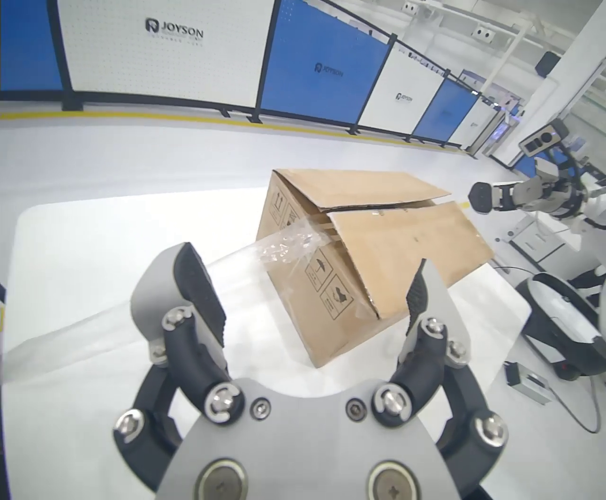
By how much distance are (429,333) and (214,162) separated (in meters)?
1.904

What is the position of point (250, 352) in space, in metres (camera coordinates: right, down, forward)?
(-0.080, 0.138, 0.300)

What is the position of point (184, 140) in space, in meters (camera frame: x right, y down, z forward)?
(-0.986, -0.861, 1.732)

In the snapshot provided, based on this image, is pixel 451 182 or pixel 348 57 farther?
pixel 451 182

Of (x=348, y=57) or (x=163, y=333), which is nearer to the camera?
(x=163, y=333)

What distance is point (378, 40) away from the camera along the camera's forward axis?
7.592 ft

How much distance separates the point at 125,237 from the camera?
34.7 centimetres

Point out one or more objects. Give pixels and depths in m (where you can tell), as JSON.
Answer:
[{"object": "tape", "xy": [279, 246], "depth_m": 0.252}, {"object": "box", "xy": [378, 246]}]

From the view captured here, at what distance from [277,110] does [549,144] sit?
255.1cm

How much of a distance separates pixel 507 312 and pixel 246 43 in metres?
2.494

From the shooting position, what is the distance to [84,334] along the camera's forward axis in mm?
249

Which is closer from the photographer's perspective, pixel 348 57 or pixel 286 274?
pixel 286 274

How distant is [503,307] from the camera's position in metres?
0.561

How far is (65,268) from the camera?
287 mm

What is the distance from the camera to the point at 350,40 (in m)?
2.189

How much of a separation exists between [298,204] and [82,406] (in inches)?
12.30

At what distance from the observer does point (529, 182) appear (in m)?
0.347

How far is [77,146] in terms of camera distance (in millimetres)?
1337
